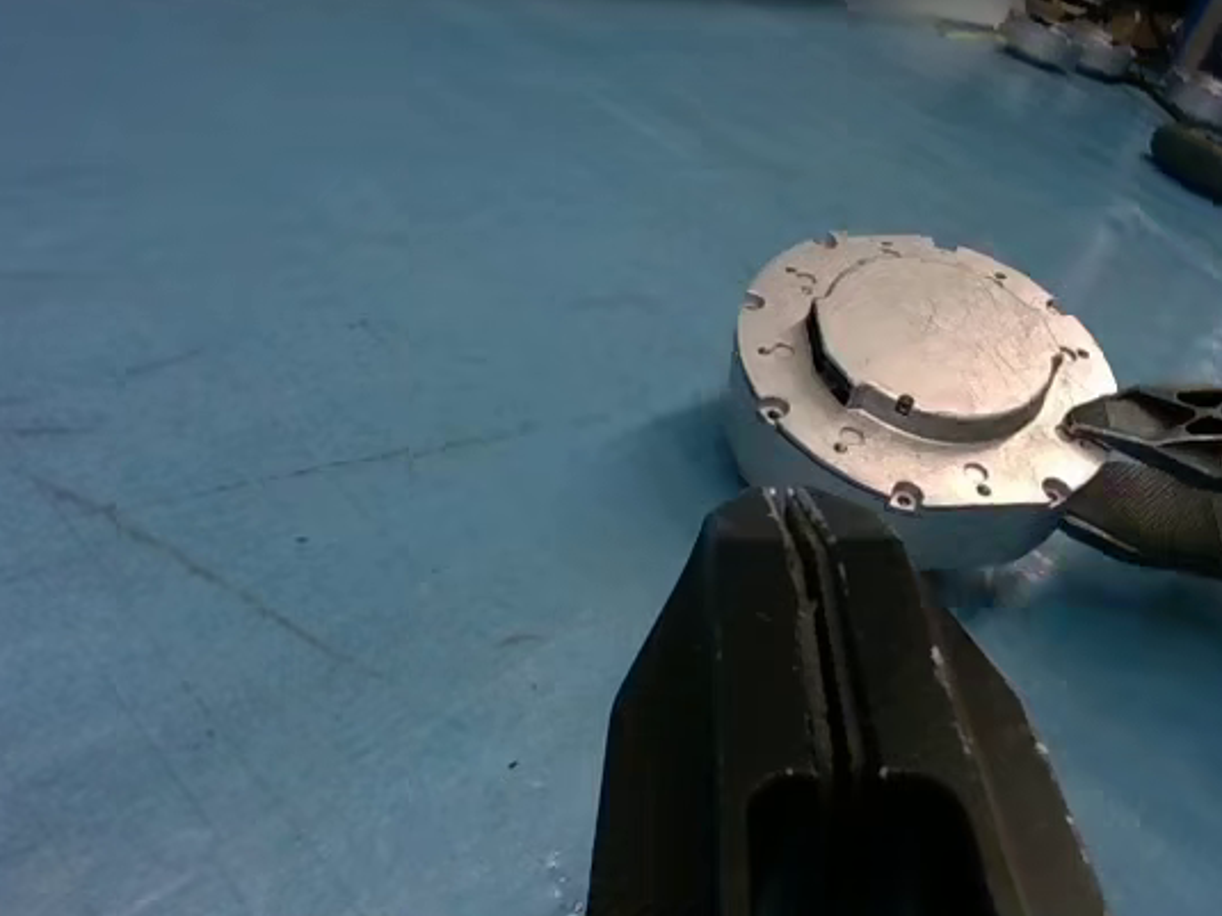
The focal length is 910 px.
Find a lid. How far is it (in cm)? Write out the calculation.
Position in the image: (928, 343)
Edges: (741, 307), (1090, 477)
Span in the image = √((1090 − 741)² + (477 − 307)²) = 388 px
Real span ≈ 8.8 cm
Depth = focal length × real span / span in the image = 910 × 8.8 / 388 = 20.6 cm
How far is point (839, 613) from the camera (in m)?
0.074
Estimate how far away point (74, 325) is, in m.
0.200
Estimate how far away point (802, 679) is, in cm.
6.6
